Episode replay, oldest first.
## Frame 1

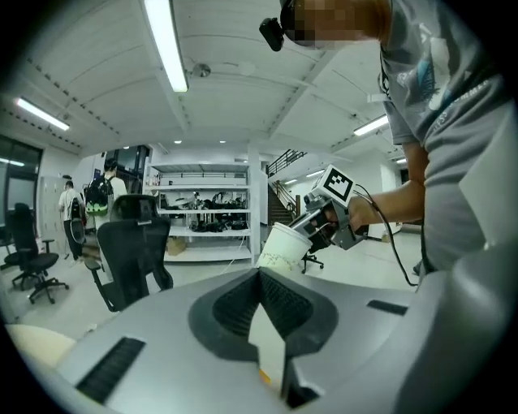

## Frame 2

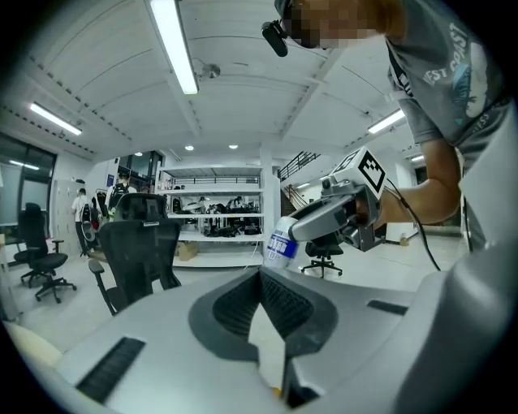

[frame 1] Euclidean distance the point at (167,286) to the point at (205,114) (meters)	2.90
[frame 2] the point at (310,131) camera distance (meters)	2.58
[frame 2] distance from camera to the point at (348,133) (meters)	2.41
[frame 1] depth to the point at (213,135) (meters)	2.59
